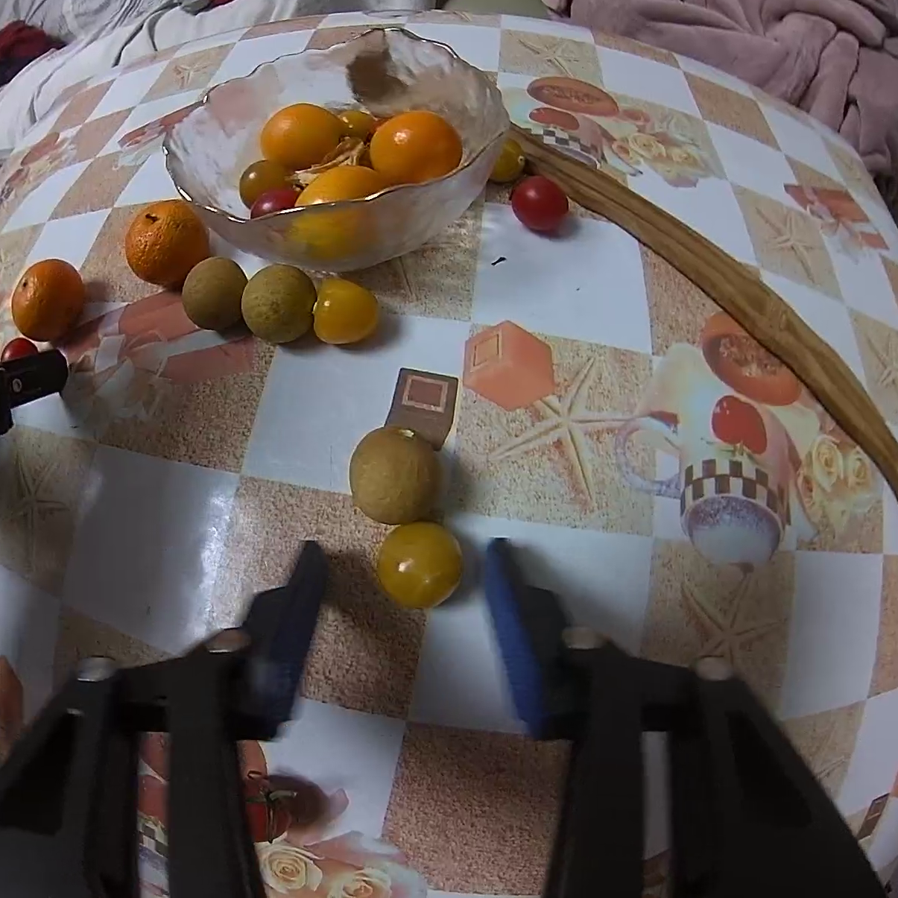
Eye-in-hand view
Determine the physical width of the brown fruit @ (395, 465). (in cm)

It's about 2.3 centimeters across.

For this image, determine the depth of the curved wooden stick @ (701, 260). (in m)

Roughly 0.145 meters.

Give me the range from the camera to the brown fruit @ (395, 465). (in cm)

Roughly 11.5 centimeters from the viewpoint.

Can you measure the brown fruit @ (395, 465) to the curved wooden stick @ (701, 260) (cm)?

My estimate is 14.8 centimeters.

